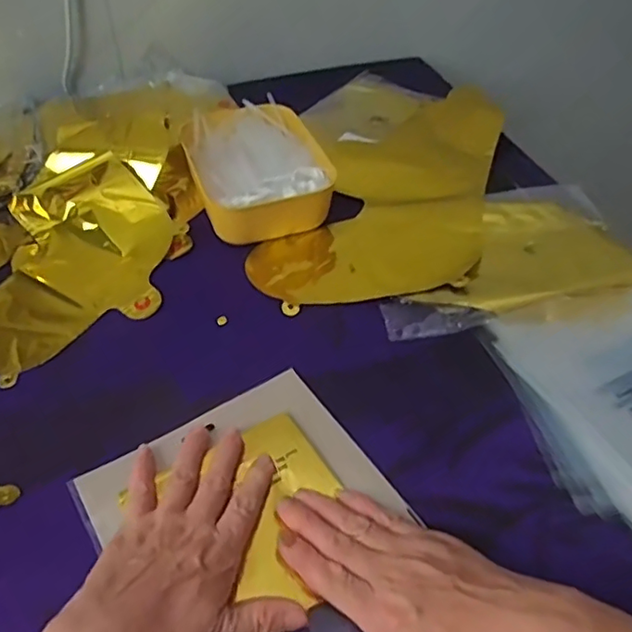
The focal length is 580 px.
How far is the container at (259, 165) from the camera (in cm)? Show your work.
Edge pixels: (189, 169), (336, 170)
Real size ≈ 16.1 cm
Size in the image = √((336 − 189)² + (170 − 169)²) = 147 px
Distance from the camera = focal length × real size ÷ size in the image = 580 × 16.1 ÷ 147 = 63.5 cm
